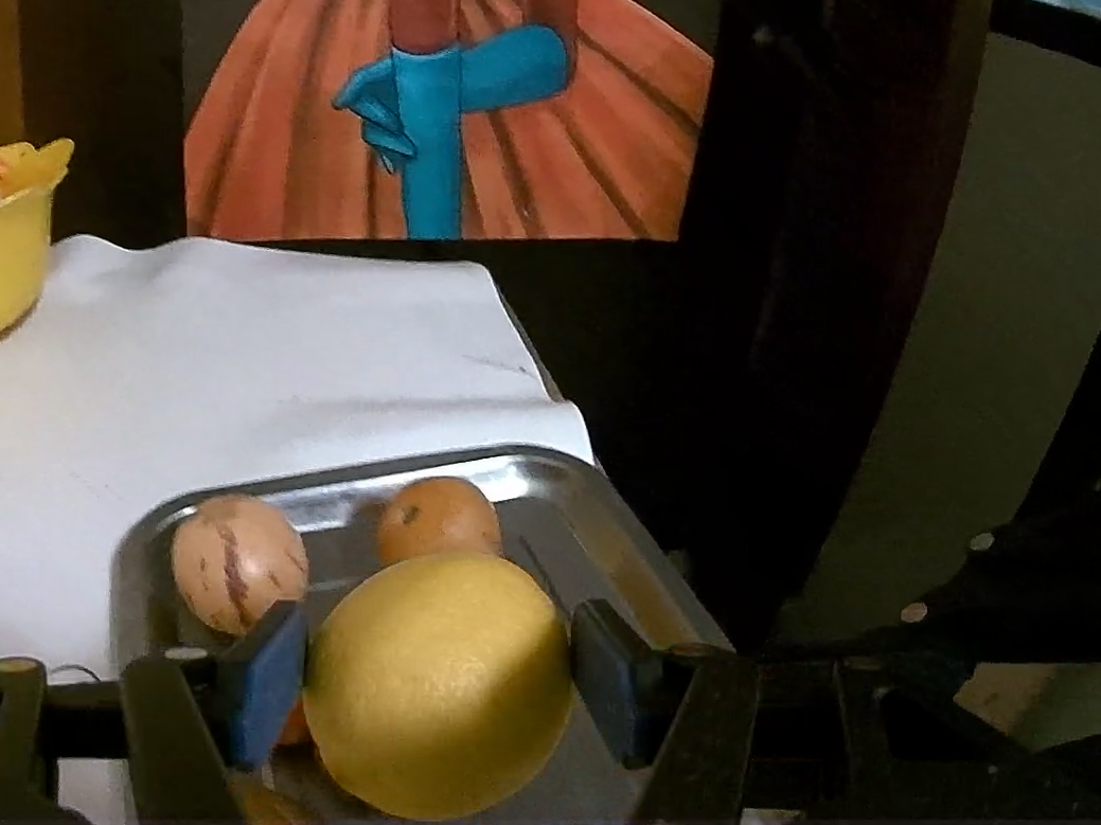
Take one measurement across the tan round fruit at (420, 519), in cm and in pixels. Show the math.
Actual size ≈ 4.3 cm
Opposite edges: (379, 524), (496, 512)
Apparent size = √((496 - 379)² + (524 - 512)²) = 118 px
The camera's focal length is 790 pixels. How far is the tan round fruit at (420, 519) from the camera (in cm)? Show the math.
Distance = focal length × actual size / apparent size = 790 × 4.3 / 118 = 28.8 cm
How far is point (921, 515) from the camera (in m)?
0.71
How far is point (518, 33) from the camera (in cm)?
76.3
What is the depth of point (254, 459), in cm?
36.8
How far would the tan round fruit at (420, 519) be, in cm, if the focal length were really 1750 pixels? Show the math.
Distance = focal length × actual size / apparent size = 1750 × 4.3 / 118 = 63.8 cm
